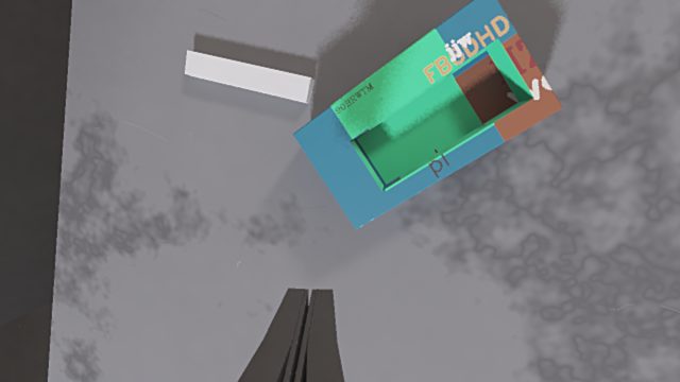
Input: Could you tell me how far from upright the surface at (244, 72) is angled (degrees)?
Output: ~90°
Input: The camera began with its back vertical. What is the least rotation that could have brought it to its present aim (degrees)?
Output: ~75°
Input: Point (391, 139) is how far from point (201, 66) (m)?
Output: ~0.11 metres
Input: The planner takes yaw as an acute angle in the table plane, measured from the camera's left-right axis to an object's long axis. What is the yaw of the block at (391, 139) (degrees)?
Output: ~34°
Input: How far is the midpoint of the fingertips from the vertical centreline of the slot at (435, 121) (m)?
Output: ~0.08 metres
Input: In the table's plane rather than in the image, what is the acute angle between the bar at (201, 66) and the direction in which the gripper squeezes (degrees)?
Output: ~12°
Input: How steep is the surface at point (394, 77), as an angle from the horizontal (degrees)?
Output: ~0°
